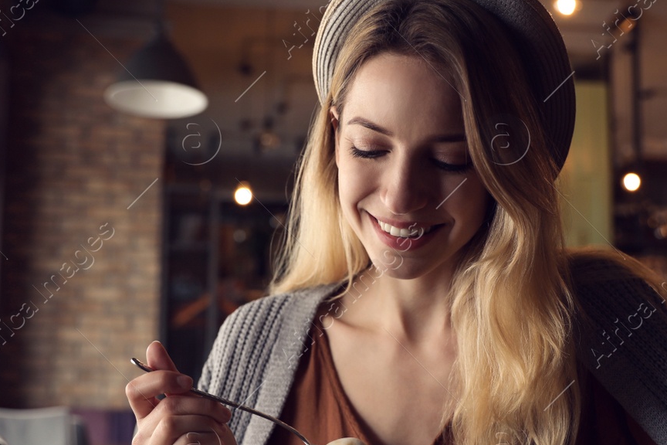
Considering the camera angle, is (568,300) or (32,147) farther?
(32,147)

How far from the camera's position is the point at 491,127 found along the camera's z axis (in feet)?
3.43

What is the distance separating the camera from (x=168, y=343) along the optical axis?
6.83 meters

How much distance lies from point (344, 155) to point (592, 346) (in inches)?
14.0

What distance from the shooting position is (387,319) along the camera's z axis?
1.21 meters

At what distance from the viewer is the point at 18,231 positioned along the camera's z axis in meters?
5.81

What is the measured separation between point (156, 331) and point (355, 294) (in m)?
4.78

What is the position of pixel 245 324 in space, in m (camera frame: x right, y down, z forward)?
(-0.12, 0.14, 1.23)

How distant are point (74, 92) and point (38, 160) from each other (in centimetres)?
48

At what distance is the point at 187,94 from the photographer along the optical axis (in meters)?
4.43

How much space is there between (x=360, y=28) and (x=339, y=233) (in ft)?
0.92

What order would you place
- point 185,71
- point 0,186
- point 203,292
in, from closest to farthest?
point 185,71 → point 0,186 → point 203,292

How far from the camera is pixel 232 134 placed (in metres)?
9.25

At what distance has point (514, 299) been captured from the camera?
1069 millimetres

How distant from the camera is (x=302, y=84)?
26.2 ft

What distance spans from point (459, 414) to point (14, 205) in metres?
5.25

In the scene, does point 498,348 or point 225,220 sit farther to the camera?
point 225,220

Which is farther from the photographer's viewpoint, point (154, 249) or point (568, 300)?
point (154, 249)

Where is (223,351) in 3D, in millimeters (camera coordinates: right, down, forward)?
(-144, 169, 1216)

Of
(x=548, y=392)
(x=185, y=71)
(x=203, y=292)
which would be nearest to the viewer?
(x=548, y=392)

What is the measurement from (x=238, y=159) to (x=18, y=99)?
4146 mm

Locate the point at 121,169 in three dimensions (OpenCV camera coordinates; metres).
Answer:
(-1.34, -0.33, 5.95)

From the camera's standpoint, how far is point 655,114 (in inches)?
325
